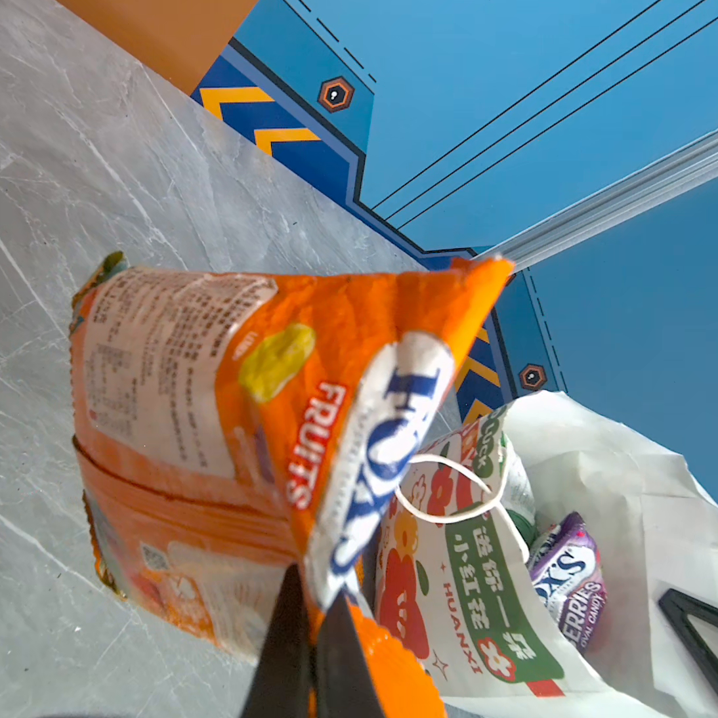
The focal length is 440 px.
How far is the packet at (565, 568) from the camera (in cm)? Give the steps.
Physical span ≈ 7.2 cm
Opposite edges: (547, 534), (596, 624)
Span in the image = √((596 - 547)² + (624 - 534)²) = 102 px
Distance = focal length · physical span / span in the image = 440 · 7.2 / 102 = 31.1 cm
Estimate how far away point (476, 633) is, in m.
0.292
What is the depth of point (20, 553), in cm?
26.8
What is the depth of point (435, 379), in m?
0.072
